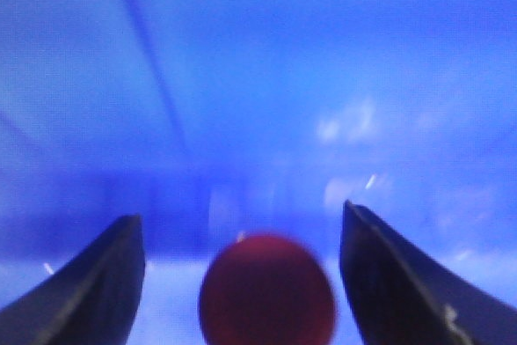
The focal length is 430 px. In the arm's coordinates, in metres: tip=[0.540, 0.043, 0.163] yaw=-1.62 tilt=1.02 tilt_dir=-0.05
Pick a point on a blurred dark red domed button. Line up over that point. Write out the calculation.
Blurred dark red domed button: pixel (268, 290)
Going straight down, the gripper lands at: (244, 261)
Offset right in the picture ~ 0.006 m
Offset up in the picture ~ -0.008 m
Picture right, in the arm's axes = (cos(yaw), sin(yaw)) = (cos(-1.62), sin(-1.62)) = (-0.049, -0.999)
Picture up, in the arm's axes = (-sin(yaw), cos(yaw)) = (0.999, -0.049)
Move = offset right * picture right + offset up * picture up = 0.006 * (-0.049, -0.999) + (-0.008) * (0.999, -0.049) = (-0.008, -0.006) m
Target = tip + move = (0.540, 0.043) + (-0.008, -0.006) = (0.532, 0.037) m
Distance to move = sqrt((-0.008)**2 + (-0.006)**2) = 0.010 m
Lined up before the move (within 0.02 m)? 0.010 < 0.02, so yes
